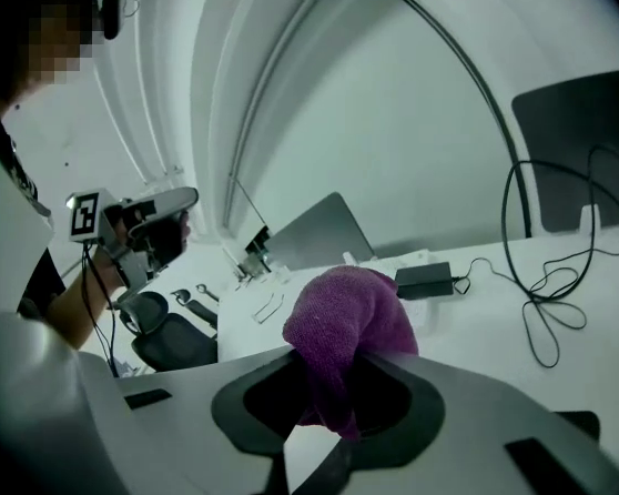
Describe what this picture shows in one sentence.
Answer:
A gripper holds a purple cloth over a white table with a black power adapter and cables, while a person at the left holds another handheld device near some office chairs.
what depth is the surface at (388, 107) at
I need it in centimetres. Answer in JSON.
Answer:
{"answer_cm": 42.8}
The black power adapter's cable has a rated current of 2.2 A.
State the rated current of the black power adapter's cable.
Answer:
2.2 A
How much distance separates the camera from the surface at (272, 178) in centimetres? Answer in JSON.
Answer:
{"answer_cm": 114.5}
How far does the cloth near (347, 321) lie from the point of view of this shot in centimetres? Answer in JSON.
Answer:
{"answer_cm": 8.3}
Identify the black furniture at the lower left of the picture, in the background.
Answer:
Office chairs
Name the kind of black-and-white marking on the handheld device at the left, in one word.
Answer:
Fiducial
